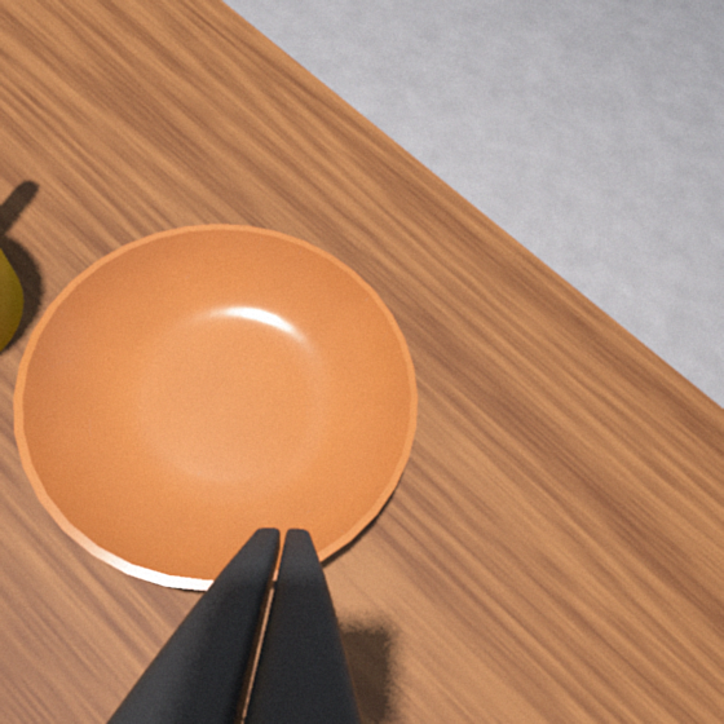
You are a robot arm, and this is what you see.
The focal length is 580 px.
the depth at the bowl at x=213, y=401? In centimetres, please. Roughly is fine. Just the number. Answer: 26
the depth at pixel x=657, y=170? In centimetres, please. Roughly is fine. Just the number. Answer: 137
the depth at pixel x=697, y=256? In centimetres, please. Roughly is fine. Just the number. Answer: 128
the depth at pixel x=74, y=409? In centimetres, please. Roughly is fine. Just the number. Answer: 23
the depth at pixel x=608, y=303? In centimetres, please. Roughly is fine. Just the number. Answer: 117
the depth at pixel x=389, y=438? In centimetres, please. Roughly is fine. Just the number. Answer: 25
